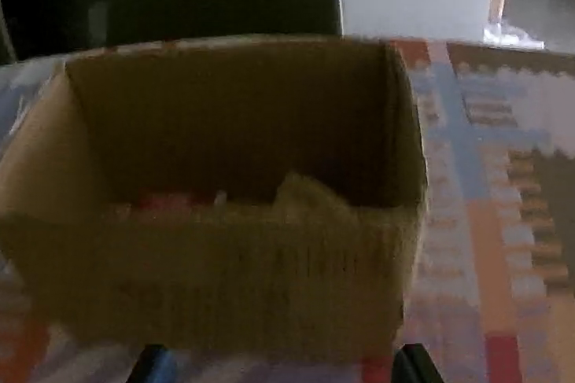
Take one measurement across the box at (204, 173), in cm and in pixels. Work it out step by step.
Actual size ≈ 20.2 cm
Edge pixels: (191, 349), (214, 43)
Size in pixels = √((214 − 191)² + (349 − 43)²) = 307 px
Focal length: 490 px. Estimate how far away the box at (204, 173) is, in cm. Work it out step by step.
Depth = focal length × actual size ÷ size in pixels = 490 × 20.2 ÷ 307 = 32.2 cm
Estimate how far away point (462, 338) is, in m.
0.316
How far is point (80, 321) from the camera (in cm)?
30.4
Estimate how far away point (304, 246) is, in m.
0.212
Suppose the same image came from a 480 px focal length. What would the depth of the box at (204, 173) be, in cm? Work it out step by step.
Depth = focal length × actual size ÷ size in pixels = 480 × 20.2 ÷ 307 = 31.6 cm
